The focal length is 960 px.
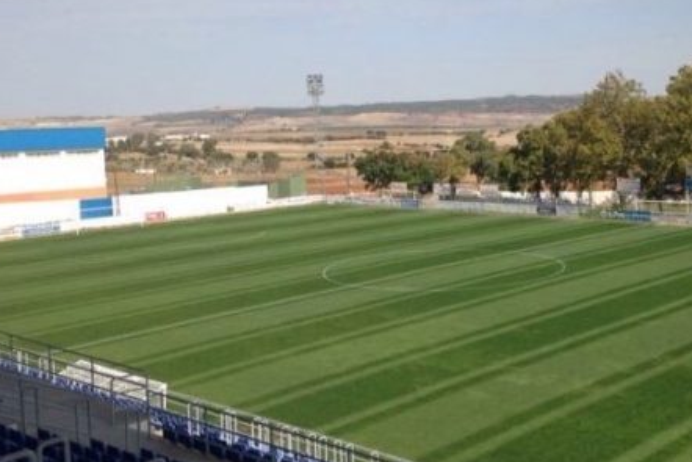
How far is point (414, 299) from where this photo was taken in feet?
99.7

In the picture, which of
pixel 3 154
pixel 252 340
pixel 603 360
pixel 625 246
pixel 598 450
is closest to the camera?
pixel 598 450

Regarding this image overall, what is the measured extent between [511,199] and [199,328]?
39920mm

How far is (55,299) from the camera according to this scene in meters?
34.0

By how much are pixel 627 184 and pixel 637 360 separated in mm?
35729

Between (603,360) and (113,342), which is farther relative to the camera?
(113,342)

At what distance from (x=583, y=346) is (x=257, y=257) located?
69.5 feet

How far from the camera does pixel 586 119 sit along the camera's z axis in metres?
67.7

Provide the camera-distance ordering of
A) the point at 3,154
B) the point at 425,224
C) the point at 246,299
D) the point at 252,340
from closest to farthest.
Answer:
the point at 252,340 → the point at 246,299 → the point at 425,224 → the point at 3,154

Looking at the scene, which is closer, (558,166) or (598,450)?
(598,450)

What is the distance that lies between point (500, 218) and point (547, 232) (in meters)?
7.46

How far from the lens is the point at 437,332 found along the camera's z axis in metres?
25.7

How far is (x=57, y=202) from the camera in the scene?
184 feet

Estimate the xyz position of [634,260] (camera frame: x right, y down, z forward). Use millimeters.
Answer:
(11397, 1188, 36971)

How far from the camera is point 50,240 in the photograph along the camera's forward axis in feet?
170

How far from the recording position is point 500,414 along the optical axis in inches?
732

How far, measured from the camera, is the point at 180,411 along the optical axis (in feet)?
64.4

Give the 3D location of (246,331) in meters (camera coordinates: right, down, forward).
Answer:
(-2.76, 2.80, 27.28)

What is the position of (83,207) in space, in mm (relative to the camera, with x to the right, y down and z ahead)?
(-15181, -1389, 57371)

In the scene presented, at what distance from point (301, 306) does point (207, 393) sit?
9.43 meters

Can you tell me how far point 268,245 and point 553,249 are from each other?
13852mm

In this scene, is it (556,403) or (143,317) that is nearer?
(556,403)

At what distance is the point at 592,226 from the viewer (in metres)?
49.2
